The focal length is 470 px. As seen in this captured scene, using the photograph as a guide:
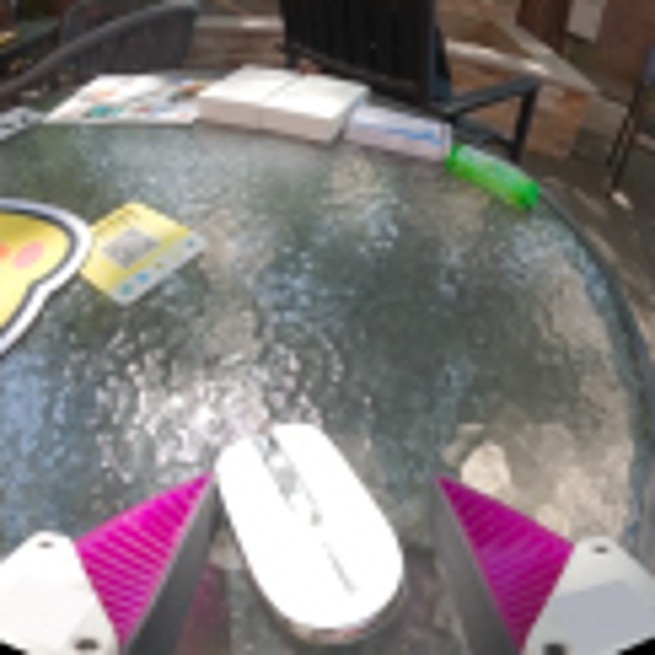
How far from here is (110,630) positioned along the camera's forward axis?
69 millimetres

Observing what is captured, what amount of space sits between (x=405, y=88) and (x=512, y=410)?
820 mm

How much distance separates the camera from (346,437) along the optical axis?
0.23 metres

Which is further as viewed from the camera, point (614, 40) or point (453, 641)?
point (614, 40)

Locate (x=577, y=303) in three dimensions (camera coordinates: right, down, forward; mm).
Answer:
(184, -16, 311)

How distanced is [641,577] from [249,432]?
0.593 feet

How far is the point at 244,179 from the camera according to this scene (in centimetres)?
37.6

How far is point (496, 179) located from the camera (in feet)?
1.29

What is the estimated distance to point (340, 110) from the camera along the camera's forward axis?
17.07 inches

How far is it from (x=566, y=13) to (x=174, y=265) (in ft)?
14.53

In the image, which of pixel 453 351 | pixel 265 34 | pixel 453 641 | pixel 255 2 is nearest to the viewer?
pixel 453 641

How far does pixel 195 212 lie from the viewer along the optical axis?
1.113 feet

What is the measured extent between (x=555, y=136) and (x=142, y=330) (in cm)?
252.2

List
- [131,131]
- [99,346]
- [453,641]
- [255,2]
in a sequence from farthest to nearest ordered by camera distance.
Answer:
[255,2] > [131,131] > [99,346] > [453,641]

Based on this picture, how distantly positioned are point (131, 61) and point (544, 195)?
76.6cm

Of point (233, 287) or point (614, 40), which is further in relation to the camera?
point (614, 40)

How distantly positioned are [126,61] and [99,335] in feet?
2.38

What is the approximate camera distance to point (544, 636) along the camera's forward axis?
0.221ft

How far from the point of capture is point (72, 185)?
35.7 centimetres

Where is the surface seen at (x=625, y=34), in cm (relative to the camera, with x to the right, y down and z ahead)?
(277.3, -265.9, 299.5)

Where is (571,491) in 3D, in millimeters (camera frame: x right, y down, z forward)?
(128, 87, 212)

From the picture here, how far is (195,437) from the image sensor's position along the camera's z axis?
0.22 meters

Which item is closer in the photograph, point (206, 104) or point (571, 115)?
point (206, 104)
